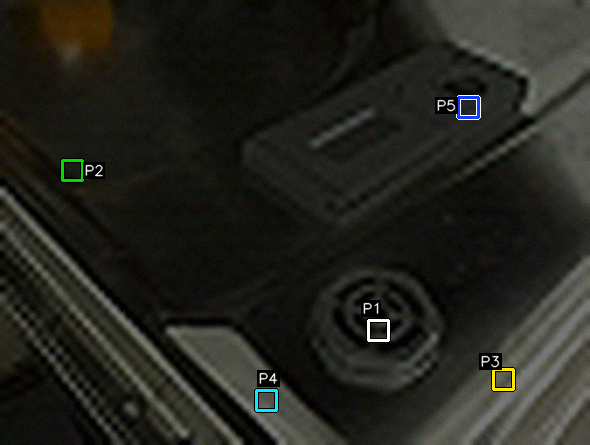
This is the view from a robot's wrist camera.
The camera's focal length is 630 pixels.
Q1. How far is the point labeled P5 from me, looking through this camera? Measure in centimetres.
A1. 39.3 centimetres, roughly.

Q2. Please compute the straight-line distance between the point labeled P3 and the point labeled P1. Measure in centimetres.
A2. Roughly 5.2 centimetres.

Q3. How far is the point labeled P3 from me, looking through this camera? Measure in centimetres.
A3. Around 24.9 centimetres.

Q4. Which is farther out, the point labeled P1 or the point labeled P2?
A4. The point labeled P2 is more distant.

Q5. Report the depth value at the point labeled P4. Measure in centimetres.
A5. Maybe 24.2 centimetres.

